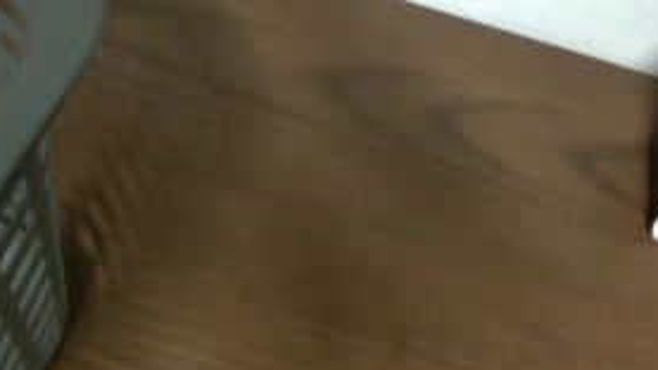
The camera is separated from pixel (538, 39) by 0.625 meters.
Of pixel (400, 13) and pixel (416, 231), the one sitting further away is pixel (400, 13).
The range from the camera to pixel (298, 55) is 0.586 meters.
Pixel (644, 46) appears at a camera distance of 0.601 meters.
